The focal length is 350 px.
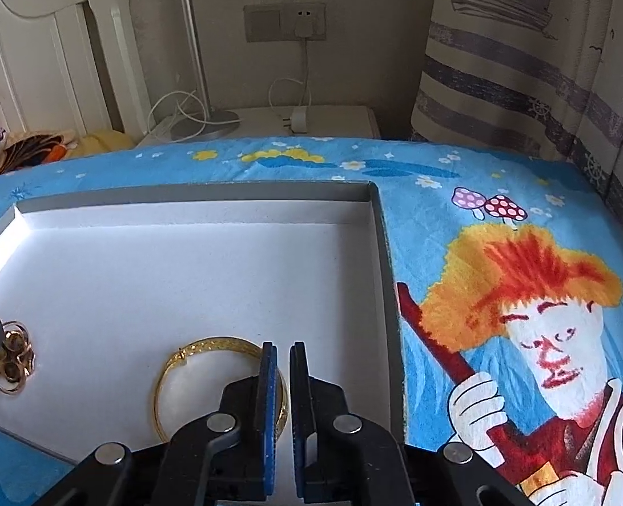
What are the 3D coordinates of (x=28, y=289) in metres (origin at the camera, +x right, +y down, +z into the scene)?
(-0.198, 0.023, 0.188)

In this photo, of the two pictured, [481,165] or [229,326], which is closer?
[229,326]

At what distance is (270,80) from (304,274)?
69.5cm

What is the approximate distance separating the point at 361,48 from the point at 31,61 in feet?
2.823

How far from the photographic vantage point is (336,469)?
0.068 metres

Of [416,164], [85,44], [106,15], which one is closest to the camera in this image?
[416,164]

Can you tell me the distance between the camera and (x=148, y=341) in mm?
163

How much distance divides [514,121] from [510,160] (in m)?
0.189

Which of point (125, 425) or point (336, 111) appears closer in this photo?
point (125, 425)

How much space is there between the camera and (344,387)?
0.477 ft

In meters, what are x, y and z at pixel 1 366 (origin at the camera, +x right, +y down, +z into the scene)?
(-0.170, 0.061, 0.130)

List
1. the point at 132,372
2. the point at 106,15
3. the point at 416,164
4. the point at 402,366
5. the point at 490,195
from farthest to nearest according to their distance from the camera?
the point at 106,15 → the point at 416,164 → the point at 490,195 → the point at 132,372 → the point at 402,366

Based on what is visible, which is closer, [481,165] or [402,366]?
[402,366]

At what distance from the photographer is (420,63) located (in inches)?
27.42

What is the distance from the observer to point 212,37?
2.207 ft

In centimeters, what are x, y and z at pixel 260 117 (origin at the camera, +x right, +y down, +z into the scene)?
(-10.7, -29.9, 72.9)

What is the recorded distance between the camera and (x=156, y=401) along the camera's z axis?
134 mm

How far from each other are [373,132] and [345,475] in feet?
2.206

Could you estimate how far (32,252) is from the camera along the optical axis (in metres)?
0.215

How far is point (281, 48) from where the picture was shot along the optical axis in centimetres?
69.4

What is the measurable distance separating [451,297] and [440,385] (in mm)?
54

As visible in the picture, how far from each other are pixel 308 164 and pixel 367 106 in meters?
0.584

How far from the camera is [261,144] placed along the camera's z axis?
1.009ft
